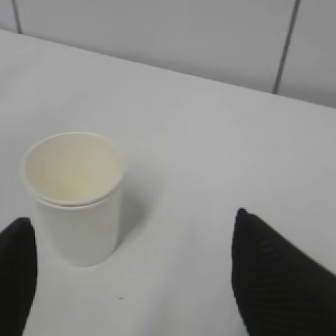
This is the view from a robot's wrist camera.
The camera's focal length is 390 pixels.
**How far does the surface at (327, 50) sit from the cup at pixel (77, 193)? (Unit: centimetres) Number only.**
35.0

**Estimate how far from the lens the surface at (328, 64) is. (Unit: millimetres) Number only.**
491

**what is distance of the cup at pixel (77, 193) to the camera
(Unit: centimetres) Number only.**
31.6

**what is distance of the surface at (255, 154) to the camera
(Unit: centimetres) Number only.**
43.5

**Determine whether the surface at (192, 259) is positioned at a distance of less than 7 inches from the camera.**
no

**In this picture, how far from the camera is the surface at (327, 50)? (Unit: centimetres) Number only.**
48.1

